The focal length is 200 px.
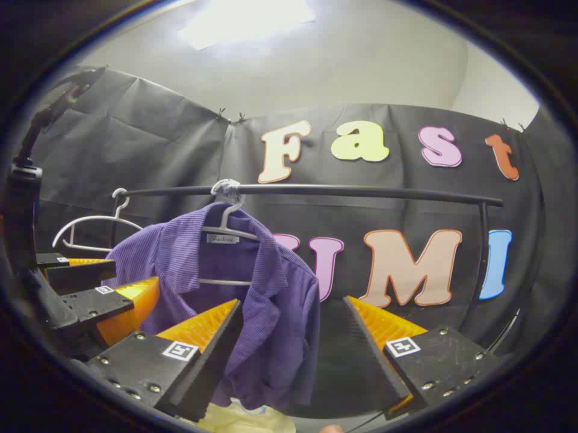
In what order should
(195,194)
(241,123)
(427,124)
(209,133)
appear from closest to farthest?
(195,194), (427,124), (209,133), (241,123)

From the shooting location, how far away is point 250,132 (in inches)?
38.79

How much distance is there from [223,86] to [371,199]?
3.669ft

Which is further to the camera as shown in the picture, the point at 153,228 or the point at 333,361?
the point at 333,361

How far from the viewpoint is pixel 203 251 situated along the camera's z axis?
0.920 feet

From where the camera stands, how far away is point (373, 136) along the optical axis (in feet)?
2.239

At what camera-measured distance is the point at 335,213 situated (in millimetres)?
669

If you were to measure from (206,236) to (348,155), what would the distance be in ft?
2.119

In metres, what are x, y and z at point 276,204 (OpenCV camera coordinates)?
(-0.051, -0.057, 0.784)

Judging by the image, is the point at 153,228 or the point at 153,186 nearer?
the point at 153,228

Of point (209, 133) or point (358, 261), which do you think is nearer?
point (358, 261)

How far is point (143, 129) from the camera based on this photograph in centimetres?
55.5

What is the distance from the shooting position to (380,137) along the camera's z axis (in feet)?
2.193

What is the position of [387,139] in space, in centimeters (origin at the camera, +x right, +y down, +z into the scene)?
(40.2, -36.0, 65.6)

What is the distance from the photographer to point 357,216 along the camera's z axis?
2.074 feet

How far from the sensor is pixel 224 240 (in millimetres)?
298

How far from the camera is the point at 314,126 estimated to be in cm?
81.6

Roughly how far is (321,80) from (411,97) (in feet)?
1.645

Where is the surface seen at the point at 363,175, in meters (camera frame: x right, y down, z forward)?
(0.277, -0.173, 0.665)

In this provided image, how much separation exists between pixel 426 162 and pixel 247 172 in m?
0.804

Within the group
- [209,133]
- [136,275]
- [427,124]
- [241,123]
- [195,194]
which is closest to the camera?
[136,275]

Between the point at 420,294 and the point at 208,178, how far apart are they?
1049mm

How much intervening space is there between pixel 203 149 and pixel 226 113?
430 mm
